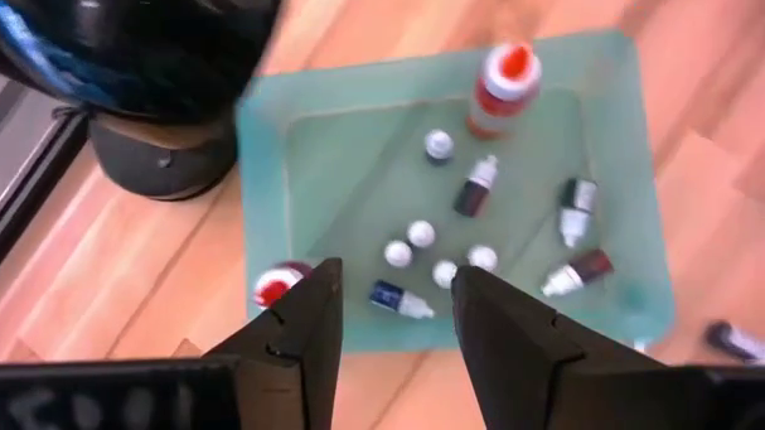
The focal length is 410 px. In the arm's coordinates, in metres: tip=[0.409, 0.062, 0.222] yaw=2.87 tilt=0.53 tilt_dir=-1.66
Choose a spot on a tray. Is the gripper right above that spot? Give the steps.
Tray: pixel (274, 165)
Where the gripper would land: (407, 278)
Error right in the picture ~ -0.108 m
Error up in the picture ~ 0.091 m
Picture right, in the arm's axes = (cos(yaw), sin(yaw)) = (cos(2.87), sin(2.87)) = (-0.963, 0.268)
Picture up, in the arm's axes = (-sin(yaw), cos(yaw)) = (-0.268, -0.963)
Move = error right * picture right + error up * picture up = -0.108 * (-0.963, 0.268) + 0.091 * (-0.268, -0.963) = (0.080, -0.117) m
Target = tip + move = (0.409, 0.062) + (0.080, -0.117) = (0.489, -0.055) m
Length of the move = sqrt(0.080**2 + (-0.117)**2) = 0.142 m
Lined up (within 0.02 m)? 0.142 >= 0.02, so no
